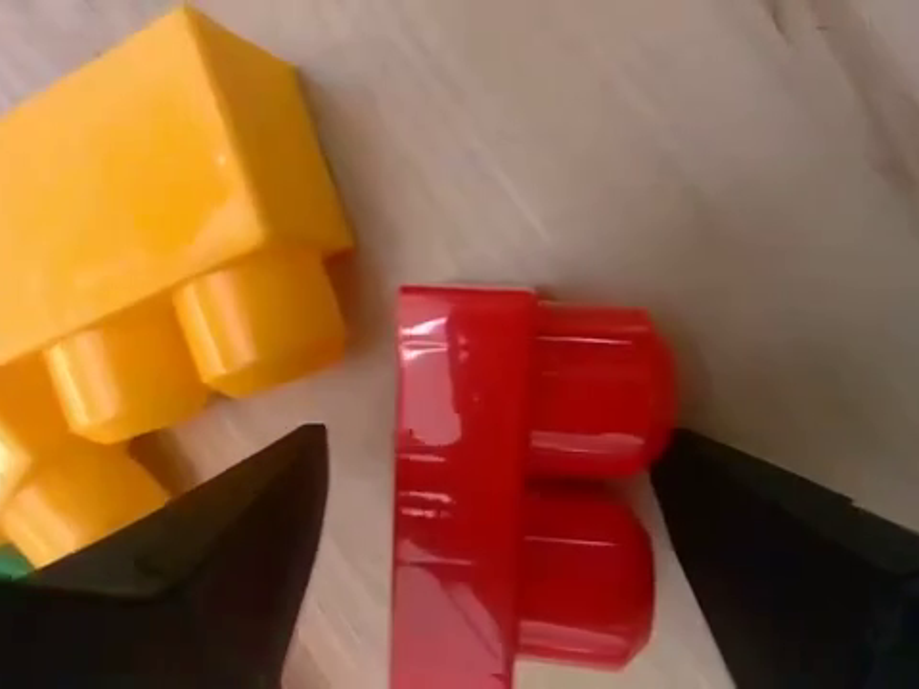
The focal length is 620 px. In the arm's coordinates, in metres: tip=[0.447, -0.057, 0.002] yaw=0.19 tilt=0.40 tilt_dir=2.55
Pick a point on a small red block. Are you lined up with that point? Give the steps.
Small red block: at (517, 487)
Spot straight below the gripper: (502, 458)
Gap right in the image ≈ 0.006 m
Gap up in the image ≈ 0.002 m
Image right, in the arm's axes = (cos(yaw), sin(yaw)) = (cos(0.19), sin(0.19)) = (0.982, 0.189)
Image up, in the arm's axes = (-sin(yaw), cos(yaw)) = (-0.189, 0.982)
Move = gap right × image right + gap up × image up = 0.006 × (0.982, 0.189) + 0.002 × (-0.189, 0.982) = (0.006, 0.003) m
New position = tip + move = (0.447, -0.057) + (0.006, 0.003) = (0.453, -0.054) m
Distance to move = √(0.006² + 0.003²) = 0.007 m
Lined up (within 0.02 m)? 0.007 < 0.02, so yes
